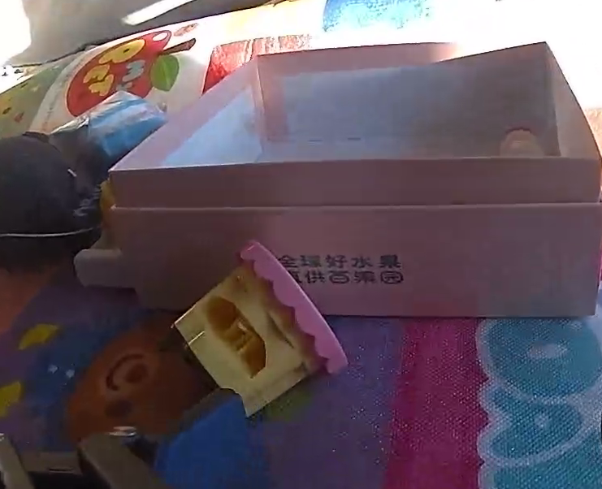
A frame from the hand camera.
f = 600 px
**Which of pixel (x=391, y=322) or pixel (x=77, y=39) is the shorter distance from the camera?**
pixel (x=391, y=322)

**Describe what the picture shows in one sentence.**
An open pink box with Chinese writing on its side sits on a colorful patterned mat, with a small cream-colored object with a pink scalloped edge in front of it and a dark round object to the left.

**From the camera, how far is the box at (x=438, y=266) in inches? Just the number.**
8.6

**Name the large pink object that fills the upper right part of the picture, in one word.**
Box

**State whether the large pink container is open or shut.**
Open at the top

